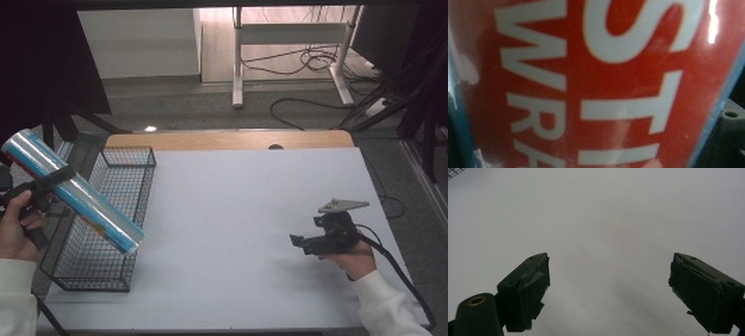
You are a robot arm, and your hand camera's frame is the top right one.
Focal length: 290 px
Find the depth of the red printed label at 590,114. Roughly 57 millimetres.
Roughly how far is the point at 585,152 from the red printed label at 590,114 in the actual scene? Roughly 10 millimetres.
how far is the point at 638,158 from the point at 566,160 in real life Roughly 16 millimetres.
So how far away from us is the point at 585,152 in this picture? Roughly 61 millimetres.
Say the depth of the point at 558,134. Roughly 59 millimetres.
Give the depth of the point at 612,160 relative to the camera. Roughly 64 millimetres.
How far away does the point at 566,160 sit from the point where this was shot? Roughly 62 millimetres.
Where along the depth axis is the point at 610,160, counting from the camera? Roughly 64 millimetres.
